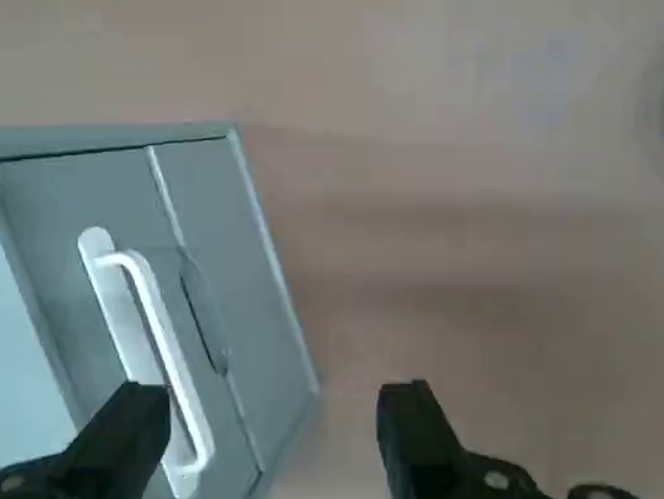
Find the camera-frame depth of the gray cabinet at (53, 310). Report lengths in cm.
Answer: It's roughly 28.6 cm from the lens.
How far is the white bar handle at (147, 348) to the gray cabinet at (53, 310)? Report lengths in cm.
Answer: Close to 7.4 cm.
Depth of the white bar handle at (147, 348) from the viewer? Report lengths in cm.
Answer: Roughly 34.1 cm.
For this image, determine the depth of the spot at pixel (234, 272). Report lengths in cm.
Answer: Close to 48.3 cm.
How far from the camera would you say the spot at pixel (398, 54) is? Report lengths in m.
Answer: Close to 0.487 m.
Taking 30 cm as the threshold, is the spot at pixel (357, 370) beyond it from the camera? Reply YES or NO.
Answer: YES
